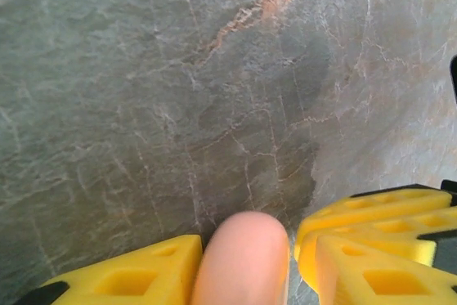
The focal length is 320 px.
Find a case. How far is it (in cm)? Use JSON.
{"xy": [241, 269], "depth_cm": 7.3}
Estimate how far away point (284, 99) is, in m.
0.112
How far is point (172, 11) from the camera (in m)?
0.075
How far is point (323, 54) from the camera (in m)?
0.124
